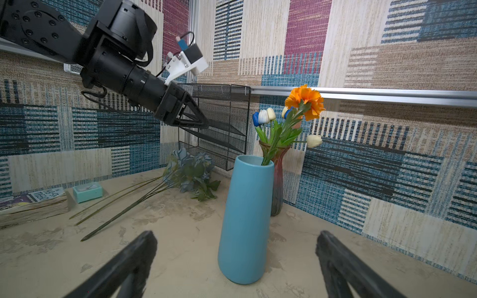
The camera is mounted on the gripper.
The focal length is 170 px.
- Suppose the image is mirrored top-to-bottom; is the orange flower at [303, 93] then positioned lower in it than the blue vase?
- yes
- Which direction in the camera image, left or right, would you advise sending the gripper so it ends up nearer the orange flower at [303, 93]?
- right
